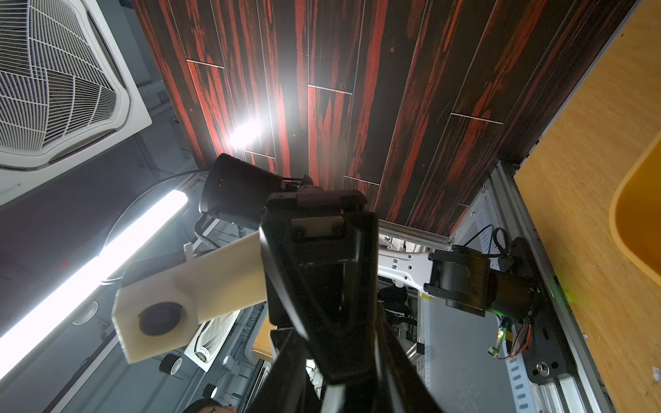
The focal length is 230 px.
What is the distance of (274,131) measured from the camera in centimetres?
67.5

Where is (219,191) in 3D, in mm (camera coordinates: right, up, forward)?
(-92, 10, 185)

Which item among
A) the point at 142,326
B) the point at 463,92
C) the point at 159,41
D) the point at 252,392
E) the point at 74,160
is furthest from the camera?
the point at 74,160

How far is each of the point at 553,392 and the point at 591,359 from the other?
0.067 metres

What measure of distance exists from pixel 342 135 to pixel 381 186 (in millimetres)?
187

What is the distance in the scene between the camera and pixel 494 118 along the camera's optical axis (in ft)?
1.637

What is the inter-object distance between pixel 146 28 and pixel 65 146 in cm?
165.7

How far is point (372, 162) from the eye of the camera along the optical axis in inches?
25.68

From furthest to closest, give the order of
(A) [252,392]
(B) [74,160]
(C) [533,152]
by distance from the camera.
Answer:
(B) [74,160]
(C) [533,152]
(A) [252,392]

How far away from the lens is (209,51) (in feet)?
1.899

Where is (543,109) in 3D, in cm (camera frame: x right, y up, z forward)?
(42.2, 17.9, 46.6)

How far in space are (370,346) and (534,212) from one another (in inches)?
18.69

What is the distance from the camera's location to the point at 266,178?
198 millimetres

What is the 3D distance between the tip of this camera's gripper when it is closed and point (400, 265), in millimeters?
316

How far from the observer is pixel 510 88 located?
45.8 cm

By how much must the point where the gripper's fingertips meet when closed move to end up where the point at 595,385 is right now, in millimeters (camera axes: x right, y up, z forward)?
(278, -130, 151)

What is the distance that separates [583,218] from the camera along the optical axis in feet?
1.004

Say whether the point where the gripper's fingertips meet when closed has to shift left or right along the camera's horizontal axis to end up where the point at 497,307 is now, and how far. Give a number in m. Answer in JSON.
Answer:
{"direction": "right", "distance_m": 0.244}

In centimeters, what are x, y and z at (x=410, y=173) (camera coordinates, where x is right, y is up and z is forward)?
(21.2, 8.0, 64.0)

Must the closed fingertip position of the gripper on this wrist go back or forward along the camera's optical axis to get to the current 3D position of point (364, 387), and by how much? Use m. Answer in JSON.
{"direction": "back", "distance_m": 0.020}

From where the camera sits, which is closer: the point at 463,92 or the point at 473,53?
the point at 473,53

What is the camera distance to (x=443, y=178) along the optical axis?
62.3cm

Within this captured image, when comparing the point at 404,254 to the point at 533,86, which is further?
the point at 533,86

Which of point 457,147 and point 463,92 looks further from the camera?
point 457,147

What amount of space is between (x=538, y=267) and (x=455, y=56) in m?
0.380

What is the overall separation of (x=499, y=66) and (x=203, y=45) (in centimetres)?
66.7

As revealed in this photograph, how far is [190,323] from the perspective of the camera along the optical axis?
0.428 feet
